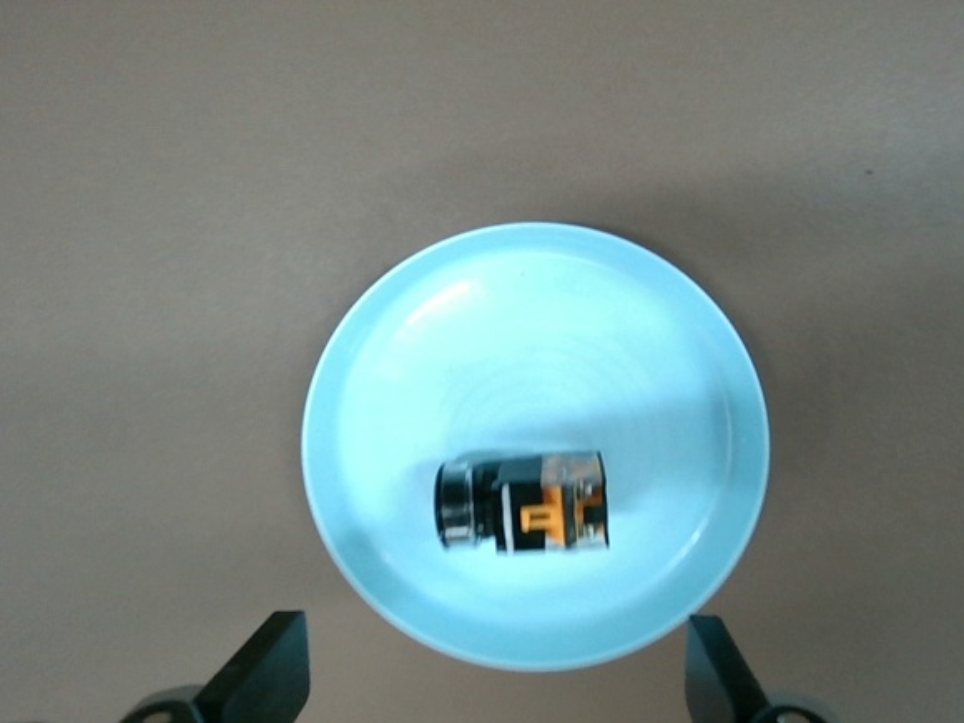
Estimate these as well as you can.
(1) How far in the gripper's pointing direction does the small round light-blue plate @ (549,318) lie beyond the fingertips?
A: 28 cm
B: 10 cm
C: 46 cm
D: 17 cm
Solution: B
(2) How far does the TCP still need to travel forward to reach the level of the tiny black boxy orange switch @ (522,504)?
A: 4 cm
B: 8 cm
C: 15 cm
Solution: B
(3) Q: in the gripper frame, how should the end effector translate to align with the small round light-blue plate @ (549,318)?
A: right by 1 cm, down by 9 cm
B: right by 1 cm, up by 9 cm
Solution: B
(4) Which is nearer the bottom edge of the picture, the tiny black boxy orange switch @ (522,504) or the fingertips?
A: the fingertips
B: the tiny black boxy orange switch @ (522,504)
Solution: A
